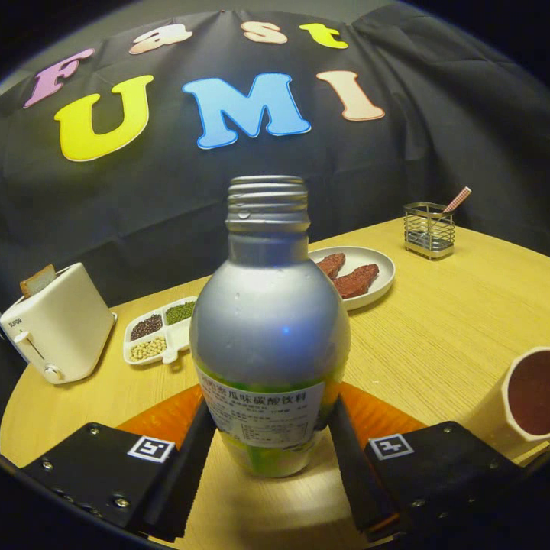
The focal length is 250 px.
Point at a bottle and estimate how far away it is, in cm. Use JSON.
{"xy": [270, 323], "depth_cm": 7.5}
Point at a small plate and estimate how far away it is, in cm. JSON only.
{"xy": [361, 257], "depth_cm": 43.5}
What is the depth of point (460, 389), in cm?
16.2
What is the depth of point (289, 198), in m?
0.07
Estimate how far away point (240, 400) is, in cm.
8.1
